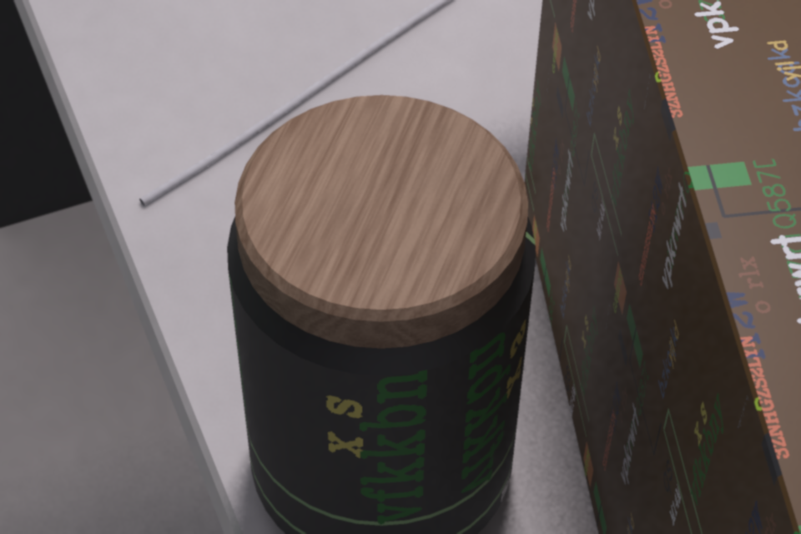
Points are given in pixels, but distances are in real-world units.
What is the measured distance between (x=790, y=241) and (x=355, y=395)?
0.395 feet

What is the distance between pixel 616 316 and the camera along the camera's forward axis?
45.8cm

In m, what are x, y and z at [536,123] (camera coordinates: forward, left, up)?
(0.548, -0.043, 0.045)

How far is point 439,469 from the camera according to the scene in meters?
0.462

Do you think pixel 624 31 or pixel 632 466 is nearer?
pixel 624 31

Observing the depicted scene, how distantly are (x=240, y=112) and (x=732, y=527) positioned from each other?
30.4cm

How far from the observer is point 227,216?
587mm

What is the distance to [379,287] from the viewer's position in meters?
0.412

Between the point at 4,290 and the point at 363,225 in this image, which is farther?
the point at 4,290

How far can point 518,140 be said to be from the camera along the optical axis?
23.98 inches

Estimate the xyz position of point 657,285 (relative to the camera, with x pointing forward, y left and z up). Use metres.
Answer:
(0.408, -0.060, -0.004)

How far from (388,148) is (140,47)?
223 mm

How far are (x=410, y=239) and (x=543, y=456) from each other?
134 mm

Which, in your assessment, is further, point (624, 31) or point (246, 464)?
point (246, 464)

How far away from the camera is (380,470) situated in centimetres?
45.6

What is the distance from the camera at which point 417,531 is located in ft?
1.592

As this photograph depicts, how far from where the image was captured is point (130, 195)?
59.2 cm
